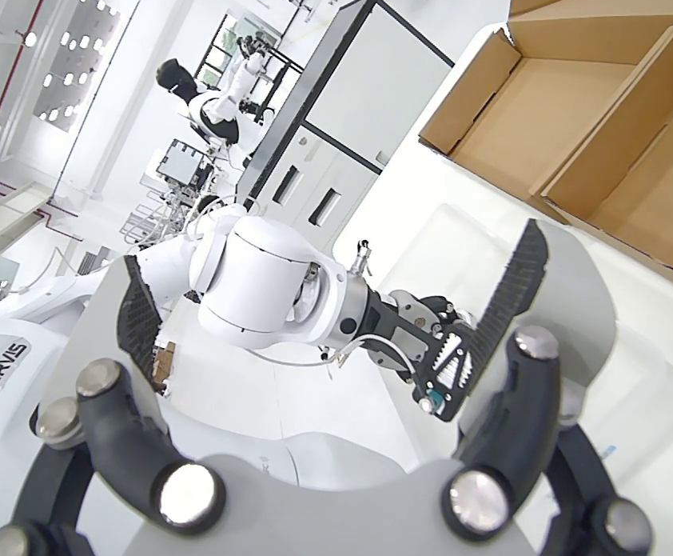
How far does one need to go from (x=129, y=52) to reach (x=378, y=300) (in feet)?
17.435

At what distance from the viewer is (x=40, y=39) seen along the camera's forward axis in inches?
159.56

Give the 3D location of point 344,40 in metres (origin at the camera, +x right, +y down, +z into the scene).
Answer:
(0.009, -0.582, 0.887)

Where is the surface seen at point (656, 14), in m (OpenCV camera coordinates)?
(0.321, -0.261, 0.336)

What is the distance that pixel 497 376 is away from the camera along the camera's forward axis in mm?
77

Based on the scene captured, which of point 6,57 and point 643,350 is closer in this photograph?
point 643,350

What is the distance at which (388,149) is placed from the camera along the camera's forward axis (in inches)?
41.35

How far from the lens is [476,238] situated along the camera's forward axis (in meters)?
0.534

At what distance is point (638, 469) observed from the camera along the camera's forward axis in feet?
0.959

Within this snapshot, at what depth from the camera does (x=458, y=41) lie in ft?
7.538

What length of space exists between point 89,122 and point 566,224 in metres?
5.770

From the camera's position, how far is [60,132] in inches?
188.15

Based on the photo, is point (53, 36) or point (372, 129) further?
point (53, 36)

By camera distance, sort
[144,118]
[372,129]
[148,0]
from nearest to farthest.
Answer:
[372,129], [148,0], [144,118]

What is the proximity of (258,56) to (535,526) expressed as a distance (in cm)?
188.7

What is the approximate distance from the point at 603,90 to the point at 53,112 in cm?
610.3

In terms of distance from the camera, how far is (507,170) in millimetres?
530

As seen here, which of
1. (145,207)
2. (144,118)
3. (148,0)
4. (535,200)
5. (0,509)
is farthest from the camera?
(145,207)

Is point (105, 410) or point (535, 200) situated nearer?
point (105, 410)

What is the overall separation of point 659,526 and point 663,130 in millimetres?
354

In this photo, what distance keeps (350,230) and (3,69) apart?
18.190 ft

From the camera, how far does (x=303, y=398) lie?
216.1cm

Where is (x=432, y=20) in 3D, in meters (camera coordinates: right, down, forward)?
(0.730, -2.032, 2.814)
